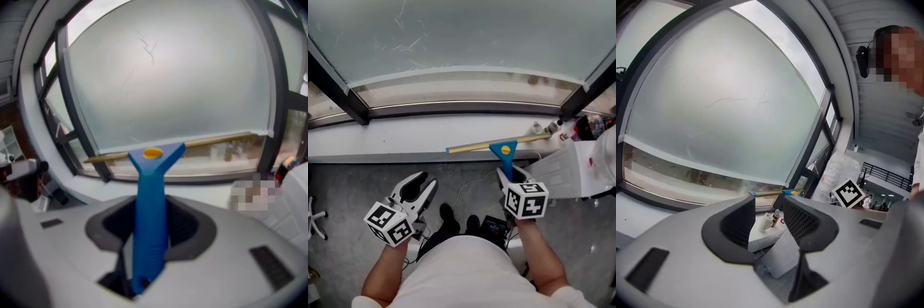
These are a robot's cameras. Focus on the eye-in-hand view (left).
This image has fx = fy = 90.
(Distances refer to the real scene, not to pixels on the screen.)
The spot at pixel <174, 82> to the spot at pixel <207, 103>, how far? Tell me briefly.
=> Somewhere around 23.6 cm.
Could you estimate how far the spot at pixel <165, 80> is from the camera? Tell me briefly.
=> About 45.5 cm.
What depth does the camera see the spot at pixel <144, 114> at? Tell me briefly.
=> Looks like 60.4 cm.
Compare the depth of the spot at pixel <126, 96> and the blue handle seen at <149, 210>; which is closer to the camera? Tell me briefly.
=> Should be the blue handle seen at <149, 210>.
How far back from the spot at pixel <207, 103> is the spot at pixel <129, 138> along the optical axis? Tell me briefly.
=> Depth difference is 27.4 cm.
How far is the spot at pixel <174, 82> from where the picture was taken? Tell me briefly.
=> I'd estimate 45.1 cm.
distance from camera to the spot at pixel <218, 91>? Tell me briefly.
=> It's roughly 41.0 cm from the lens.
